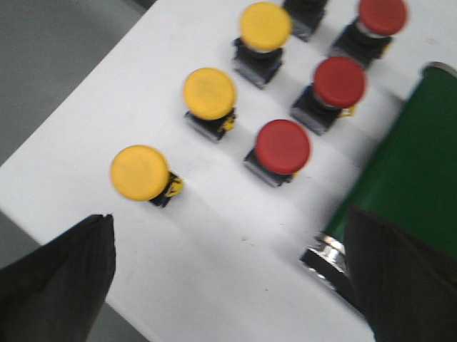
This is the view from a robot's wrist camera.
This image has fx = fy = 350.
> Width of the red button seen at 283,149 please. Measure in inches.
1.4 inches
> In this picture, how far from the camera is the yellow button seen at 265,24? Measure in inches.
9.9 inches
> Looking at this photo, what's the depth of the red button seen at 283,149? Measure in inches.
9.1 inches
